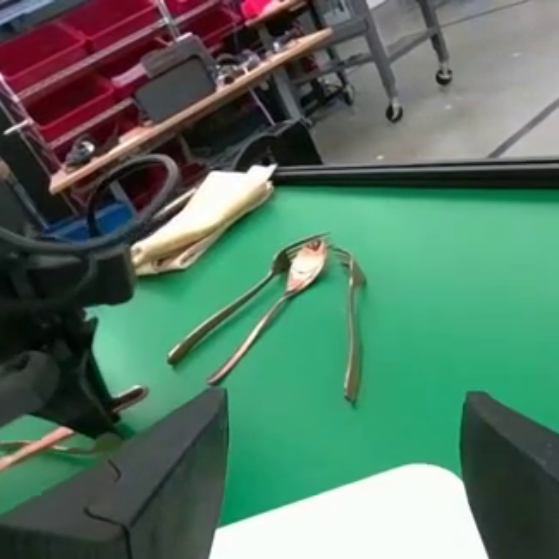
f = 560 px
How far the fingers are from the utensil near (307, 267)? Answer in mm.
366 mm.
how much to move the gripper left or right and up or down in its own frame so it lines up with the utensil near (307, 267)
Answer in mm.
Right by 2 mm; down by 74 mm.
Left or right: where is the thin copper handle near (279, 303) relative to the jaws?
Left.
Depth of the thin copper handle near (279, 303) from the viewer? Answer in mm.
455 mm.
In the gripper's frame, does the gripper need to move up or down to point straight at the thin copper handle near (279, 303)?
Down.
